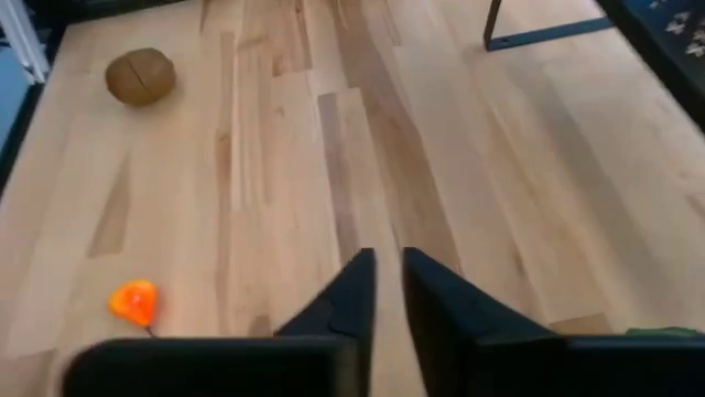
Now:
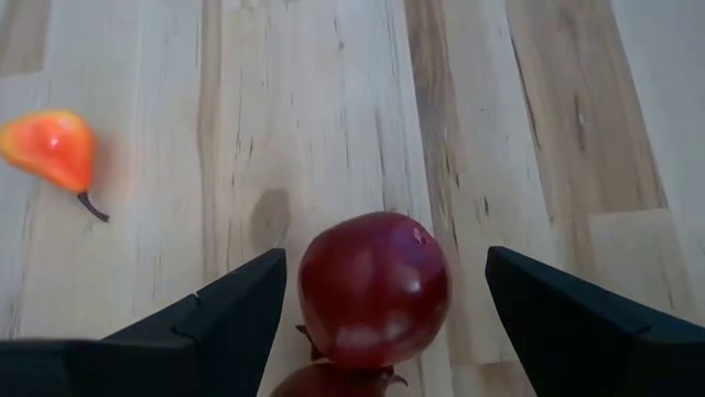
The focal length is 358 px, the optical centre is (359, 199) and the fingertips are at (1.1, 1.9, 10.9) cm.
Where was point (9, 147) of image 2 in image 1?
[115, 304]
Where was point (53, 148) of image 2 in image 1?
[136, 302]
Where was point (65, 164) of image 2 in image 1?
[142, 311]
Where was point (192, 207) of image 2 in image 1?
[212, 330]
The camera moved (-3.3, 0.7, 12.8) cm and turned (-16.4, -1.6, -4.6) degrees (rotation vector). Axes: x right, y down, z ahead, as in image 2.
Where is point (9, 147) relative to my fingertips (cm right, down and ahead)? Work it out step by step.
Same point in image 1: (115, 304)
Lens distortion: small
Corrected for the turn = (115, 304) rotated by (16.4, 1.6, 4.6) degrees = (134, 180)
Disparity in x = 134 - 9 = 125 px
Pixels from centre = 134 - 359 = -225 px
Depth = (focal length · move right - pixels from centre · move ahead) / disparity = (358 · (-3.3) - (-225) · 12.8) / 125 = (-1181.4 - (-2880)) / 125 = 1698.6 / 125 = 13.6 cm
Right of the camera ≈ -13.5 cm
Down from the camera ≈ -2.0 cm
Offset = (right, down, depth) - fingertips = (-13.5, -2.0, 13.6) - (1.1, 1.9, 10.9) = (-14.6, -3.9, 2.7) cm
Would the fingertips close on that exact spot? no
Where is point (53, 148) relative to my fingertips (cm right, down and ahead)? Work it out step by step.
Same point in image 1: (136, 302)
Lens distortion: small
Corrected for the turn = (136, 302) rotated by (16.4, 1.6, 4.6) degrees = (153, 179)
Disparity in x = 153 - 53 = 100 px
Pixels from centre = 153 - 359 = -206 px
Depth = (focal length · move right - pixels from centre · move ahead) / disparity = (358 · (-3.3) - (-206) · 12.8) / 100 = (-1181.4 - (-2636.8)) / 100 = 1455.4 / 100 = 14.6 cm
Right of the camera ≈ -12.7 cm
Down from the camera ≈ -2.1 cm
Offset = (right, down, depth) - fingertips = (-12.7, -2.1, 14.6) - (1.1, 1.9, 10.9) = (-13.8, -4.0, 3.7) cm
Would the fingertips close on that exact spot? no
